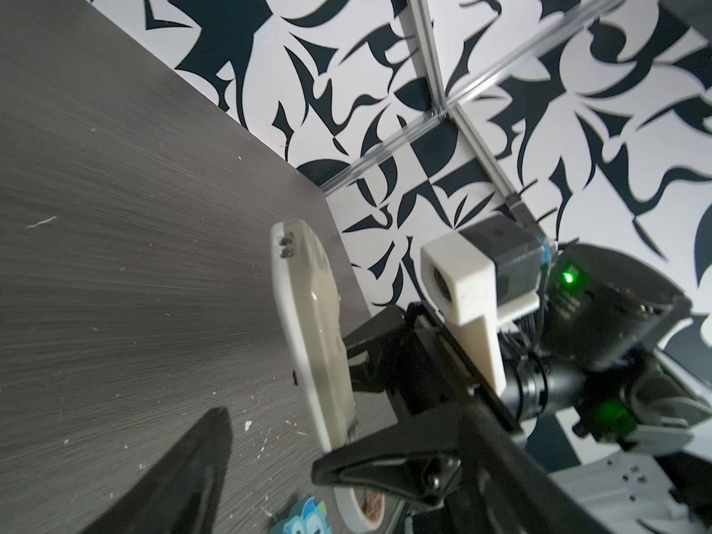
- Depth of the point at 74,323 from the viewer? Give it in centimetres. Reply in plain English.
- The distance between the lens and the point at 74,323 is 20.6 cm.
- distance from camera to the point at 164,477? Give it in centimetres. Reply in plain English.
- In this image, the depth of the point at 164,477 is roughly 6.5 cm.
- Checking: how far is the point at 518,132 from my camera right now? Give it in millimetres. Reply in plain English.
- The depth of the point at 518,132 is 791 mm.
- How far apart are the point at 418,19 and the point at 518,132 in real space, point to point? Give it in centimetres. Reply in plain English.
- As the crow flies, the point at 418,19 to the point at 518,132 is 38.9 cm.
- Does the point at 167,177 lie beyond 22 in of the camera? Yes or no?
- No.
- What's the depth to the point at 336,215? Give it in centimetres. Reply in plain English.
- The point at 336,215 appears at a camera distance of 95.2 cm.
